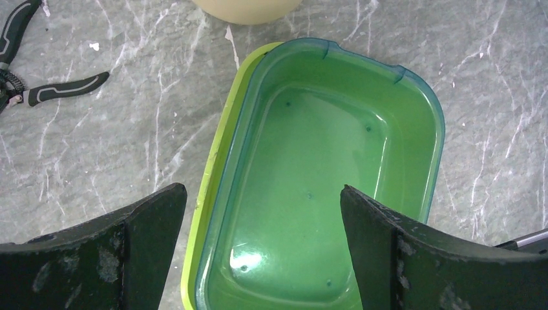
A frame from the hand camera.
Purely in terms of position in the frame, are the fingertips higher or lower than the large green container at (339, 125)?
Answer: lower
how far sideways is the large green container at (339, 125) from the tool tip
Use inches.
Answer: 4.0 to the right
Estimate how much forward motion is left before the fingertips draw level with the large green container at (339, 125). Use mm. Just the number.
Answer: 216
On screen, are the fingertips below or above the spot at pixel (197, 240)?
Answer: above
